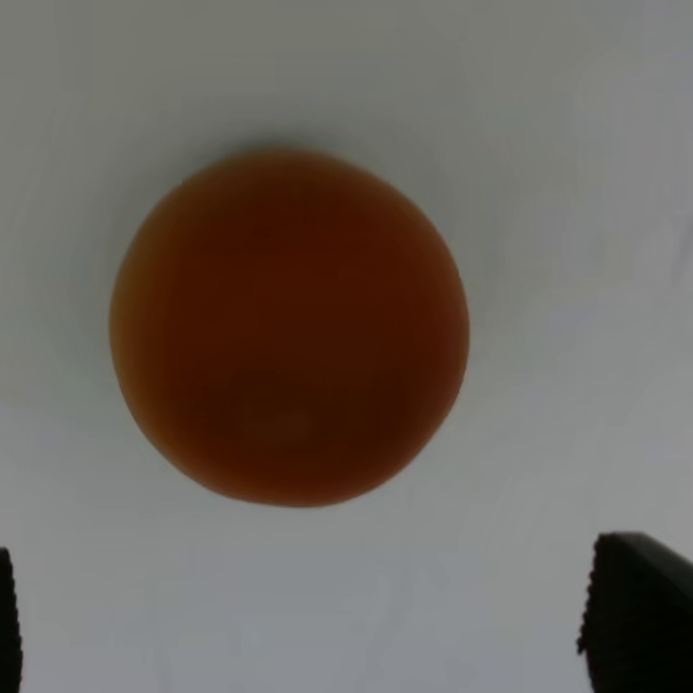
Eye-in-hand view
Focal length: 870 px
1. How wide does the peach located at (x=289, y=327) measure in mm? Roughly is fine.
~64mm.
